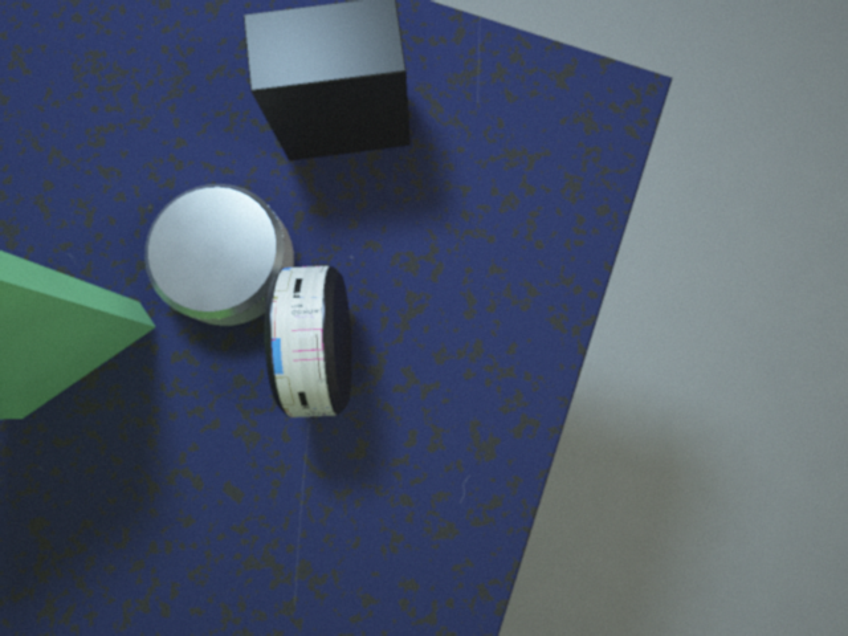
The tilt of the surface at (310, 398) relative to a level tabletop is 52°.
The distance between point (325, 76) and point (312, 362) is 152 mm.
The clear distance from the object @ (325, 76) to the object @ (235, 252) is 37 mm.
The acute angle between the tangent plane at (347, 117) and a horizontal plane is 90°.
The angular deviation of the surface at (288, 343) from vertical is 82°.
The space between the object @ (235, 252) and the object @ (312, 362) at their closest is 7 mm.
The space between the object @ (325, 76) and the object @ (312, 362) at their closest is 87 mm.
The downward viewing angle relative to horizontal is 81°.
